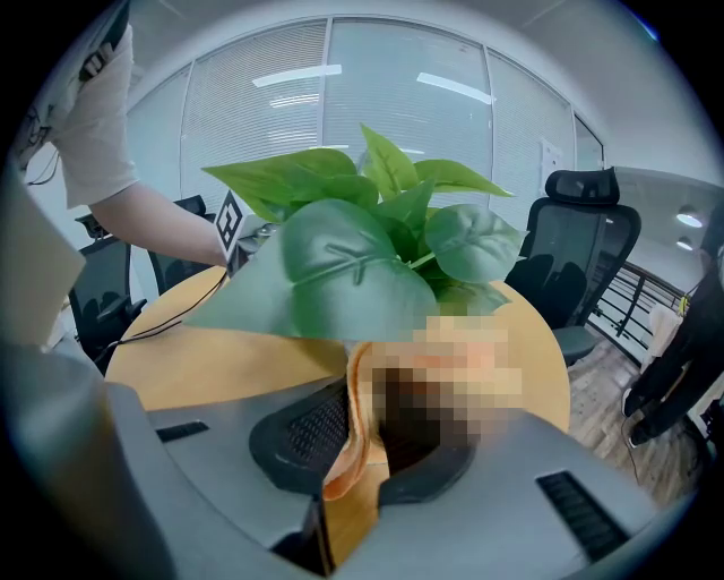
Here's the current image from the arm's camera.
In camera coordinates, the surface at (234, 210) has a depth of 142 millimetres.
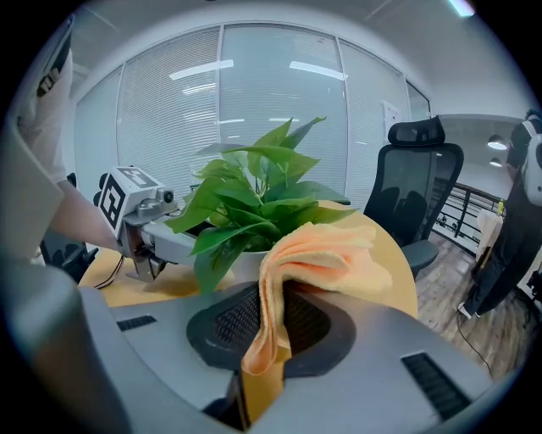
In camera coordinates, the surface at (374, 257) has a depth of 230 millimetres.
